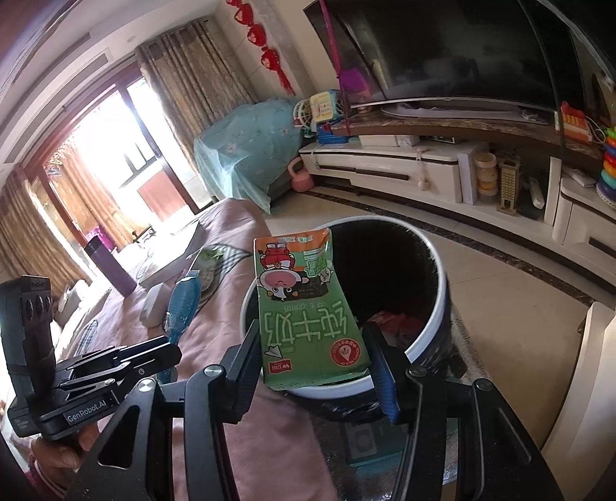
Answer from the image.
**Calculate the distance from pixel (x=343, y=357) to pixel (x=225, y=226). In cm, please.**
Approx. 49.2 cm

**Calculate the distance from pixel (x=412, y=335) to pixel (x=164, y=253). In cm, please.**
Approx. 55.8 cm

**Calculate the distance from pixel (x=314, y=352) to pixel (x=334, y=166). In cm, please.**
Approx. 140.4 cm

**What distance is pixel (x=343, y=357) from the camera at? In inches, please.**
Approx. 3.7 in

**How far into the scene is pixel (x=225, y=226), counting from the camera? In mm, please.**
Approx. 519 mm

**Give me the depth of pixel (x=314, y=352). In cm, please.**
Approx. 9.7 cm

